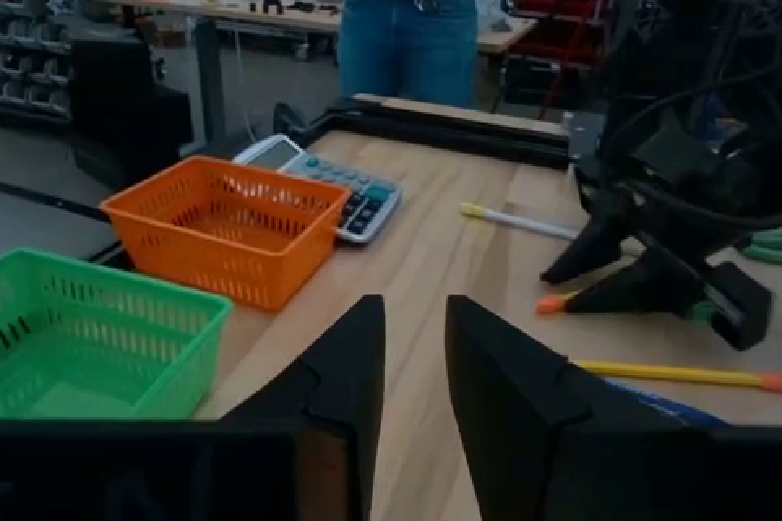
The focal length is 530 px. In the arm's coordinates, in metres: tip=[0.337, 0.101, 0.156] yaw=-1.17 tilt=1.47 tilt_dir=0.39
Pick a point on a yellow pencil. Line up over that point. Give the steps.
Yellow pencil: at (773, 382)
Going straight down, the gripper lands: below the picture
Error right in the picture ~ 0.249 m
Error up in the picture ~ 0.166 m
Picture right, in the arm's axes = (cos(yaw), sin(yaw)) = (cos(-1.17), sin(-1.17)) = (0.390, -0.921)
Picture up, in the arm's axes = (-sin(yaw), cos(yaw)) = (0.921, 0.390)
Move = error right * picture right + error up * picture up = 0.249 * (0.390, -0.921) + 0.166 * (0.921, 0.390) = (0.250, -0.165) m
New position = tip + move = (0.337, 0.101) + (0.250, -0.165) = (0.587, -0.064) m
Distance to move = sqrt(0.250**2 + (-0.165)**2) = 0.300 m
Lined up before the move (within 0.02 m)? 0.300 >= 0.02, so no
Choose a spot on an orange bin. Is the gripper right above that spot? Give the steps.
Orange bin: at (244, 254)
Going straight down, the gripper lands: below the picture
Error right in the picture ~ -0.089 m
Error up in the picture ~ 0.209 m
Picture right, in the arm's axes = (cos(yaw), sin(yaw)) = (cos(-1.17), sin(-1.17)) = (0.390, -0.921)
Picture up, in the arm's axes = (-sin(yaw), cos(yaw)) = (0.921, 0.390)
Move = error right * picture right + error up * picture up = -0.089 * (0.390, -0.921) + 0.209 * (0.921, 0.390) = (0.158, 0.163) m
New position = tip + move = (0.337, 0.101) + (0.158, 0.163) = (0.495, 0.264) m
Distance to move = sqrt(0.158**2 + 0.163**2) = 0.227 m
Lined up (within 0.02 m)? 0.227 >= 0.02, so no
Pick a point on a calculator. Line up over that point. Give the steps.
Calculator: at (276, 155)
Going straight down, the gripper lands: below the picture
Error right in the picture ~ -0.103 m
Error up in the picture ~ 0.411 m
Picture right, in the arm's axes = (cos(yaw), sin(yaw)) = (cos(-1.17), sin(-1.17)) = (0.390, -0.921)
Picture up, in the arm's axes = (-sin(yaw), cos(yaw)) = (0.921, 0.390)
Move = error right * picture right + error up * picture up = -0.103 * (0.390, -0.921) + 0.411 * (0.921, 0.390) = (0.338, 0.255) m
New position = tip + move = (0.337, 0.101) + (0.338, 0.255) = (0.675, 0.356) m
Distance to move = sqrt(0.338**2 + 0.255**2) = 0.423 m
Lined up before the move (within 0.02 m)? 0.423 >= 0.02, so no
